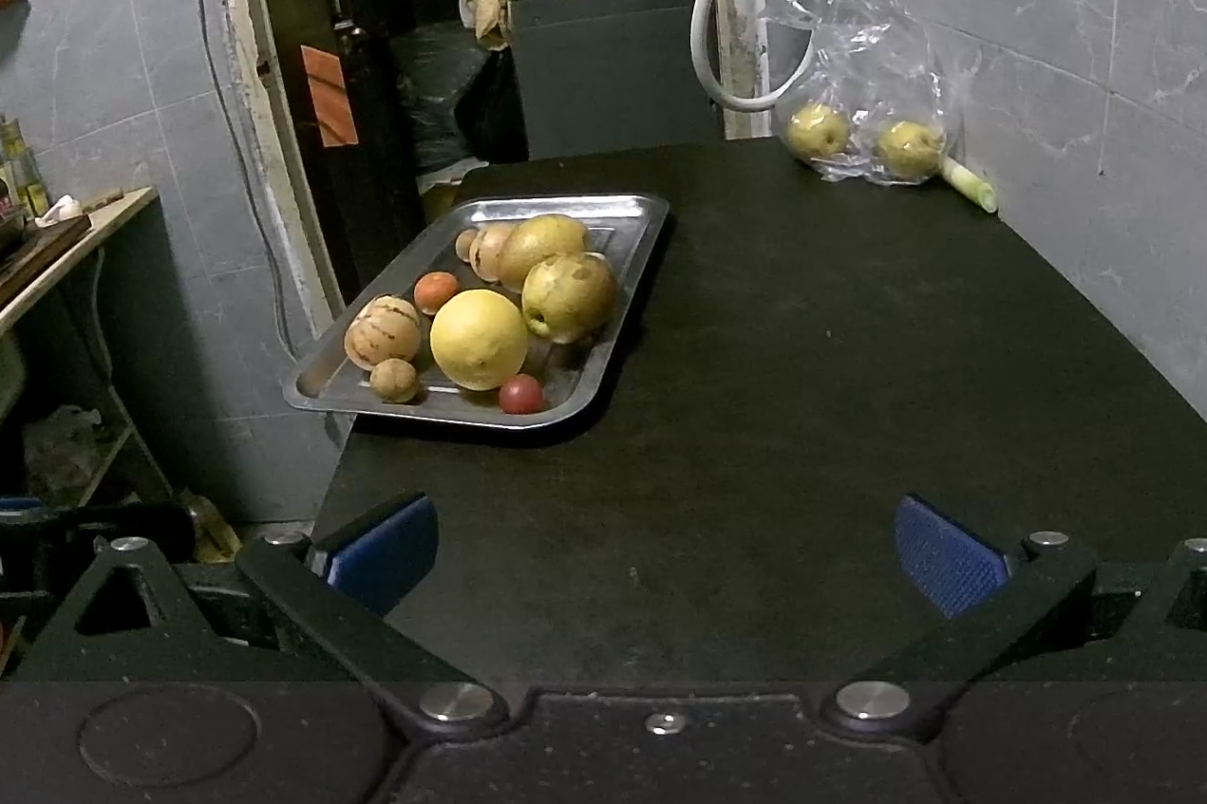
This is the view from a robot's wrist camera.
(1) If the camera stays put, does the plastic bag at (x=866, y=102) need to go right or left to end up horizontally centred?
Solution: left
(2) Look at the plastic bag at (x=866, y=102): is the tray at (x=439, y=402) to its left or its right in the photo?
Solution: left
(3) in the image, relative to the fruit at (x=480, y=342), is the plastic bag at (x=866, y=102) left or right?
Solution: right
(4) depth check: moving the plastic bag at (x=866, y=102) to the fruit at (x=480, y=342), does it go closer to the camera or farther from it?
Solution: closer
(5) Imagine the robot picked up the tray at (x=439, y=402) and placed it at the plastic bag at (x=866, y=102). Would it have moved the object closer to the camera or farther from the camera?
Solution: farther
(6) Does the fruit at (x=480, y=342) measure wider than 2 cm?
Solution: yep
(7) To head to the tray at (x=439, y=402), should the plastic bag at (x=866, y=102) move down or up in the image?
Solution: down
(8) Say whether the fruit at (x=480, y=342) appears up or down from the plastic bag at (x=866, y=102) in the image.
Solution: down
